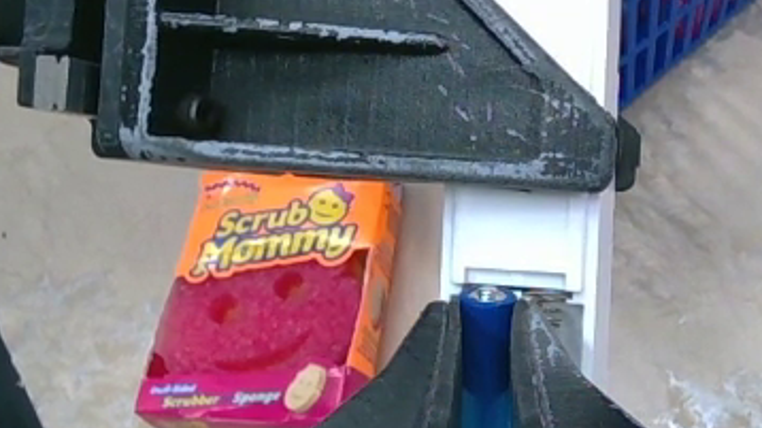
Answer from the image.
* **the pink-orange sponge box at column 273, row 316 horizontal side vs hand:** left
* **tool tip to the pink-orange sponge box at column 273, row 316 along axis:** 14.3 cm
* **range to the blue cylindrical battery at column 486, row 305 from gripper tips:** 0.6 cm
